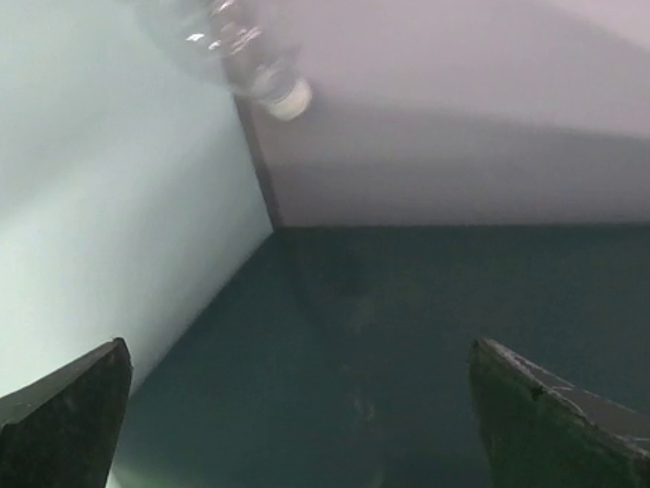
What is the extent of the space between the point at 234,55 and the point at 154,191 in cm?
10.2

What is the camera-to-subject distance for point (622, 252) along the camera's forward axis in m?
0.318

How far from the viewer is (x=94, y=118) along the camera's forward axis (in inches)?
10.70

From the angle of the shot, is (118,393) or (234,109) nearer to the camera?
(118,393)

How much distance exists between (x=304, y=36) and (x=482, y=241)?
0.169m

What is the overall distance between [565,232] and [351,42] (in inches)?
6.75

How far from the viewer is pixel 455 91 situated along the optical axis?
1.165 feet

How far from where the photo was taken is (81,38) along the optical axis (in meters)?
0.262

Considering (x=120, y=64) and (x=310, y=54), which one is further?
(x=310, y=54)

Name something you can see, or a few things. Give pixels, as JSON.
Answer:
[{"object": "clear white-capped bottle", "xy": [216, 3]}]

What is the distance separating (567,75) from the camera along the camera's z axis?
32.4 cm

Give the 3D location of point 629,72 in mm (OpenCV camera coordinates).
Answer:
(157, -88, 311)

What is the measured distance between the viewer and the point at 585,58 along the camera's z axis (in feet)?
1.037

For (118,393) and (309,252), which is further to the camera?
(309,252)

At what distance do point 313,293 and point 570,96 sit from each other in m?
0.181

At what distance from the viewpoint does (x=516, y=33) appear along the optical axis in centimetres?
32.4

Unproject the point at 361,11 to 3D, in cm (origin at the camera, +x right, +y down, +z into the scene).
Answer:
(2.1, -13.6, 35.2)

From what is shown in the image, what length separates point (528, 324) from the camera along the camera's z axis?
0.289 m
